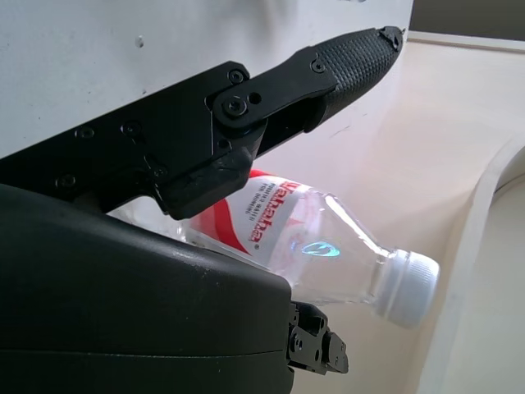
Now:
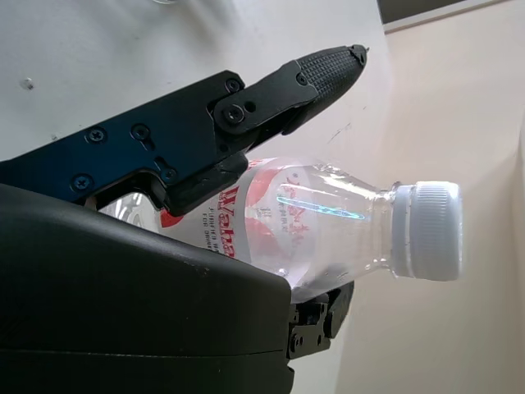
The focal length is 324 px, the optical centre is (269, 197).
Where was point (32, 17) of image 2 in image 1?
out of view
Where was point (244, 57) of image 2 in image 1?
[290, 50]
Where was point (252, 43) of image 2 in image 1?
[299, 39]
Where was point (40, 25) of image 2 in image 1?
out of view
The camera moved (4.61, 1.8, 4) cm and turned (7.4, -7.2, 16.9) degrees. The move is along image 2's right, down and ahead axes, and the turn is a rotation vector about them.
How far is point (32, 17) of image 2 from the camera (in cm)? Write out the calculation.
Match in image 1: out of view, so can't triangulate
Estimated depth ≈ 15.3 cm
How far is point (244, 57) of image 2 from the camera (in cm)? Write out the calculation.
Match in image 1: (290, 50)
Lens distortion: small
With the camera's turn undone = (290, 50) rotated by (-7.4, 7.2, -16.9) degrees = (293, 91)
Parallax in x = 293 - 244 = 49 px
Pixels from centre = 293 - 269 = 24 px
Depth = (focal length * move right - pixels from centre * move ahead) / parallax = (324 * 4.61 - 24 * 4) / 49 = (1493.64 - 96) / 49 = 1397.64 / 49 = 28.5 cm
